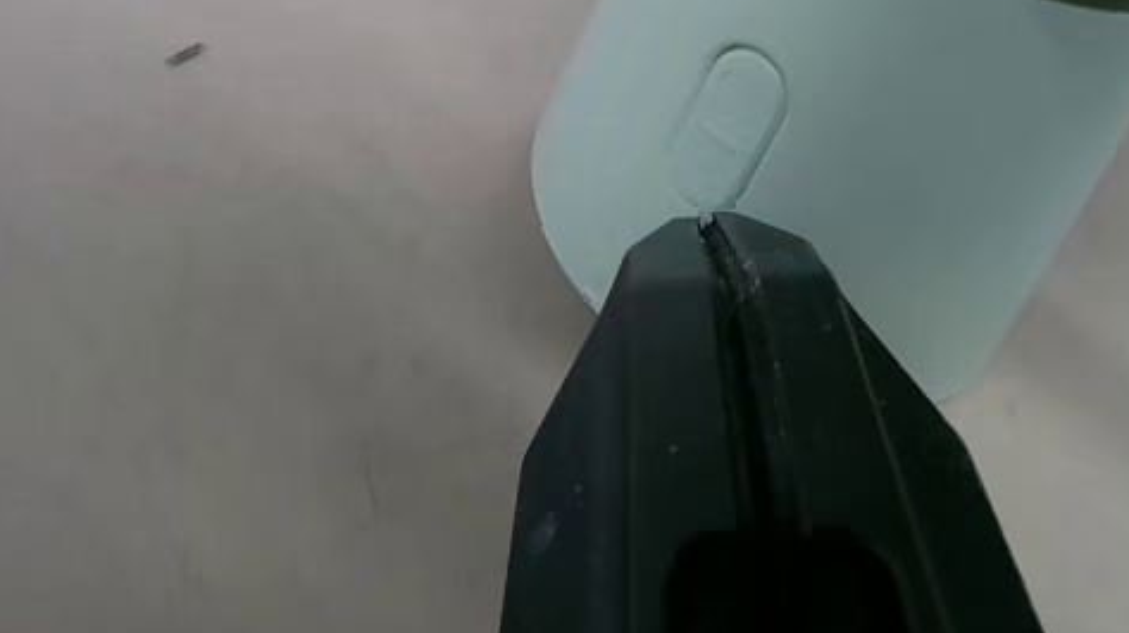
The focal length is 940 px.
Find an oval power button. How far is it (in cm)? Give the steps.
Location: (727, 117)
Edge pixels: (688, 202), (765, 57)
Size in the image = sqrt((765 - 688)^2 + (202 - 57)^2) = 164 px
Real size ≈ 1.9 cm
Distance from the camera = focal length * real size / size in the image = 940 * 1.9 / 164 = 10.9 cm
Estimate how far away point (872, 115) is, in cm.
9.8
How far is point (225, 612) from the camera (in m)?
0.090
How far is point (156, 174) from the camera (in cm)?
13.1
